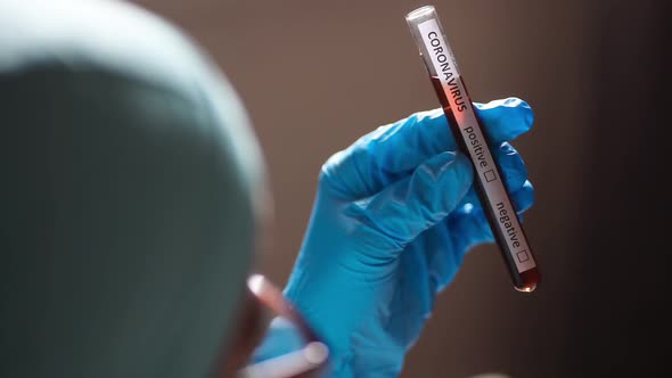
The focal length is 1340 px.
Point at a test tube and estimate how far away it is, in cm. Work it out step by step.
Position in the image: (474, 147)
Edges: (419, 8), (531, 290)
Apparent span = √((531 − 419)² + (290 − 8)²) = 303 px
True span ≈ 12.7 cm
Distance from the camera = focal length × true span ÷ apparent span = 1340 × 12.7 ÷ 303 = 56.2 cm
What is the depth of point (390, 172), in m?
0.608
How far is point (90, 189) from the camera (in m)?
0.371
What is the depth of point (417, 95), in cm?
78.3
